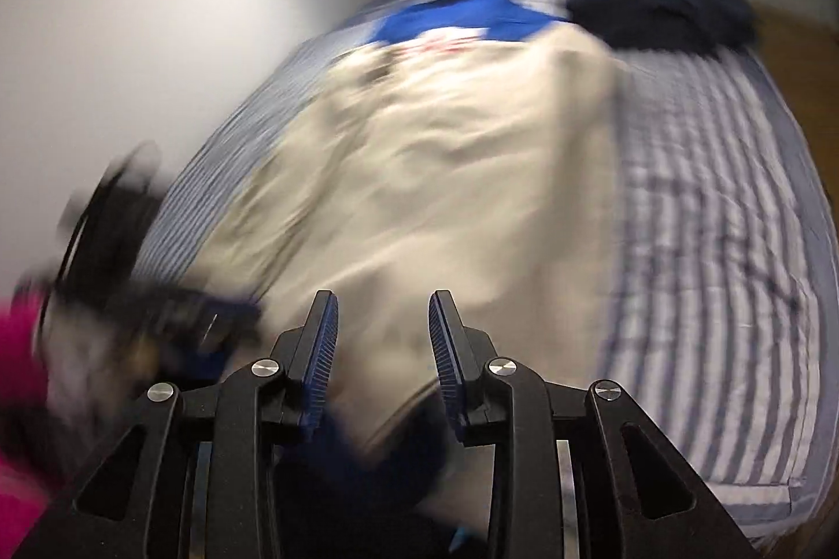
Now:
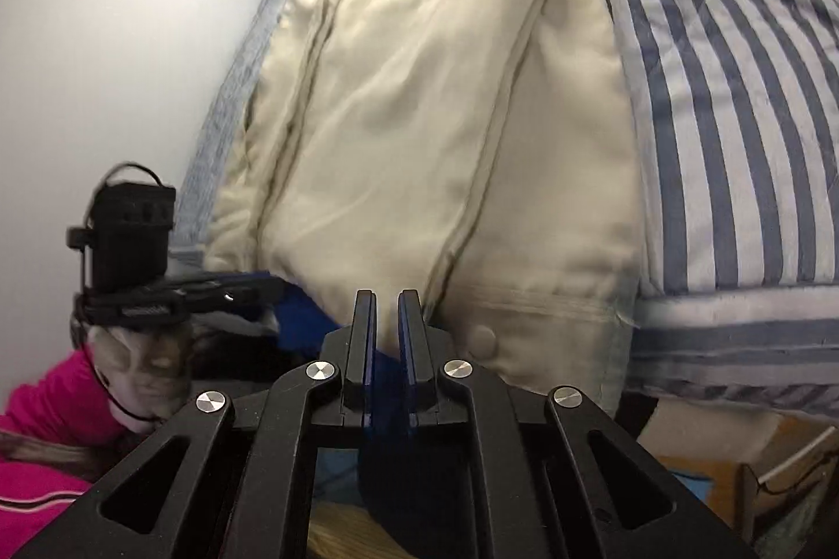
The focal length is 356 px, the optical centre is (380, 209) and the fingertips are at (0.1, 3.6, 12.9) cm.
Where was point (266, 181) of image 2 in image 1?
[265, 262]
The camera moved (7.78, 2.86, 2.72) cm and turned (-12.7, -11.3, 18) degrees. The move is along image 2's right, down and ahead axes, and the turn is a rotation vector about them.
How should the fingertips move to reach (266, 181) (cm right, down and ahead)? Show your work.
Match in image 1: (265, 262)
Lens distortion: small
Corrected for the turn = (265, 262) rotated by (12.7, 11.3, -18) degrees = (348, 204)
Shift in x = 348 - 266 = 82 px
Pixels from centre = 348 - 380 = -32 px
Depth = (focal length × move right - pixels from centre × move ahead) / shift = (356 × 7.78 - (-32) × 2.72) / 82 = (2769.68 - (-87.04)) / 82 = 2856.72 / 82 = 34.8 cm
Right of the camera ≈ -11.6 cm
Down from the camera ≈ -2.8 cm
Offset = (right, down, depth) - fingertips = (-11.6, -2.8, 34.8) - (0.1, 3.6, 12.9) = (-11.7, -6.4, 21.9) cm
Would closing now pinch that exact spot? no
